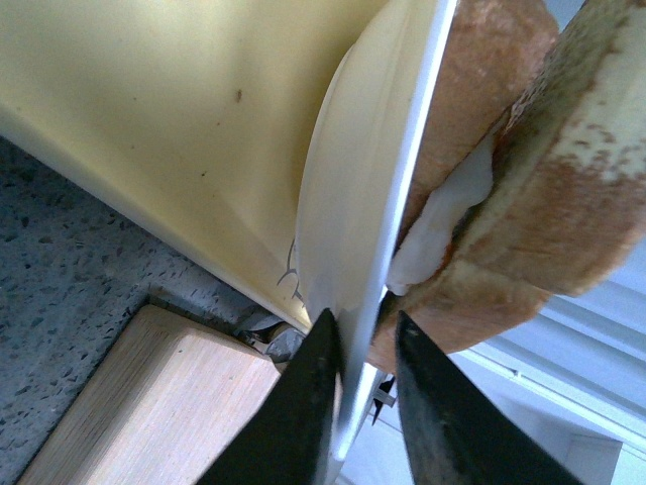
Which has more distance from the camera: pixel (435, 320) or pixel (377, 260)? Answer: pixel (435, 320)
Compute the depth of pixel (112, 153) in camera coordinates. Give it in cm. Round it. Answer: 6
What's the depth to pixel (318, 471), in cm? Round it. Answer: 7
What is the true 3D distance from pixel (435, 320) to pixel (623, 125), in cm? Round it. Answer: 6
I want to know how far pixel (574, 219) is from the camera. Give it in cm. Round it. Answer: 7
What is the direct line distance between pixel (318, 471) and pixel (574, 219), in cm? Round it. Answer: 6
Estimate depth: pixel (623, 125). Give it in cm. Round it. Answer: 6
